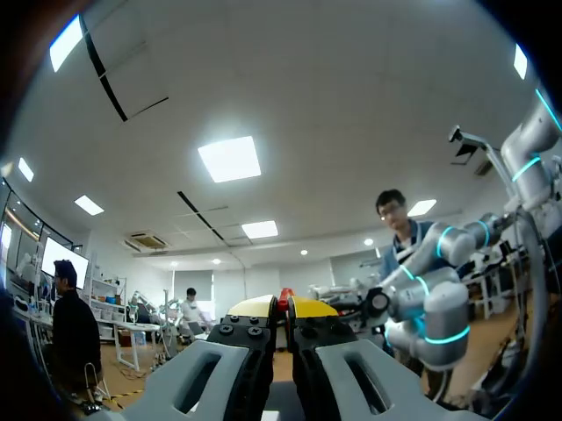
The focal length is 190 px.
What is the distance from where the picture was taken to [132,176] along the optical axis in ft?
5.766

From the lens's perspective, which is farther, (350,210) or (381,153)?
(350,210)

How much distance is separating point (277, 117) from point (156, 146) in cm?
129.8

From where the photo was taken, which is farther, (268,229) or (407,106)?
(268,229)

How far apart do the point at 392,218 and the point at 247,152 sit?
59.58 inches

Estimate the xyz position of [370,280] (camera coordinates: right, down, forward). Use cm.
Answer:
(118.0, 88.4, 229.5)

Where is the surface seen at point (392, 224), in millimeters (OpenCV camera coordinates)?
(591, 40, 910)

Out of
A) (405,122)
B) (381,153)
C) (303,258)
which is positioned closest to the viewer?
(405,122)

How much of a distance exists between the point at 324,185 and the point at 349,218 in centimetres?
137.4

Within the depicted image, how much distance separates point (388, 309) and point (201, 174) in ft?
7.281

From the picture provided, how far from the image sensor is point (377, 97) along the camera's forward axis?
133.9 centimetres

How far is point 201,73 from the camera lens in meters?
1.003

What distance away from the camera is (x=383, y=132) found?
1746mm

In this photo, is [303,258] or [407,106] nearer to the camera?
[407,106]

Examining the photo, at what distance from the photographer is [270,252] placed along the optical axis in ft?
14.769

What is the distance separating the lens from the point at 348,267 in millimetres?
5275

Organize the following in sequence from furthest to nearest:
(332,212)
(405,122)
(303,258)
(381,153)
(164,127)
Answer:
(303,258), (332,212), (381,153), (405,122), (164,127)

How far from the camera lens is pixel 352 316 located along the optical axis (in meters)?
0.324

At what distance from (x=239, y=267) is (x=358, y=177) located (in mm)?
4311

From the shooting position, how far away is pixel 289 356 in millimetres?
3200

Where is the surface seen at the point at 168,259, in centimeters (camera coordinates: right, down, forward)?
(-327.2, 118.6, 437.0)

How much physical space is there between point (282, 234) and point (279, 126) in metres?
2.549

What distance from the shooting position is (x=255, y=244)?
4.078 meters
